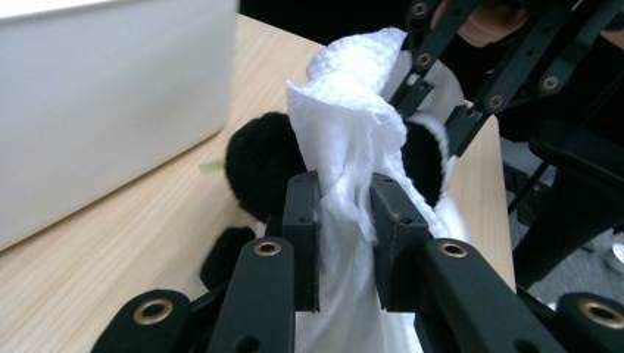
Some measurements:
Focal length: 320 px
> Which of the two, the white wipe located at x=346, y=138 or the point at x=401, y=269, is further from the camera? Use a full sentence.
Measured from the camera, the farther of the white wipe located at x=346, y=138 and the point at x=401, y=269 is the white wipe located at x=346, y=138.
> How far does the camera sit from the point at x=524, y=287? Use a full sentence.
Seen from the camera, the point at x=524, y=287 lies at a depth of 53.8 cm.
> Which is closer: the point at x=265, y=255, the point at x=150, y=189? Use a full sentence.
In this photo, of the point at x=265, y=255 and the point at x=150, y=189, the one closer to the camera is the point at x=265, y=255.
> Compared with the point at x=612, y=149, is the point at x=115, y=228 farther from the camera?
No.
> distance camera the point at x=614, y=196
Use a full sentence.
The camera is separated from the point at x=614, y=196 by 35.8 cm.
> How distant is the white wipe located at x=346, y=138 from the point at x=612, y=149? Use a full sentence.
The point at x=612, y=149 and the white wipe located at x=346, y=138 sit about 46.1 cm from each other.
